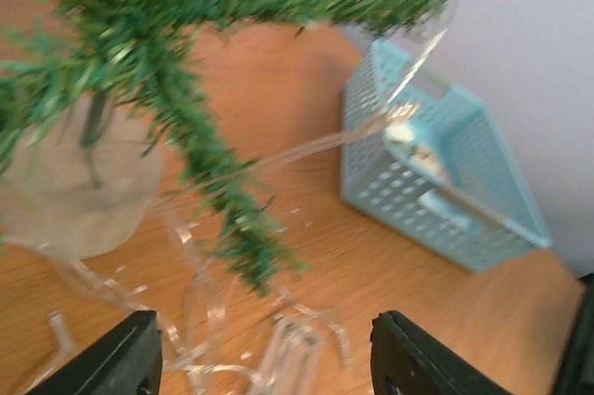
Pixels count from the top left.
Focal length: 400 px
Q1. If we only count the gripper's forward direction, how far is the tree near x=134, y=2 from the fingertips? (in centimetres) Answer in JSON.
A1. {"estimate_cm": 9.2}

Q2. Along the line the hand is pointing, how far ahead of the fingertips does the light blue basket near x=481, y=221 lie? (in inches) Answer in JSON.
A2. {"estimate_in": 10.5}

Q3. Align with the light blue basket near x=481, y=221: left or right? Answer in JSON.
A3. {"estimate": "right"}

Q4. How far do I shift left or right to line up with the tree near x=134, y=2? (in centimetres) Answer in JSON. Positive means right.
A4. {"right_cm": -5.0}

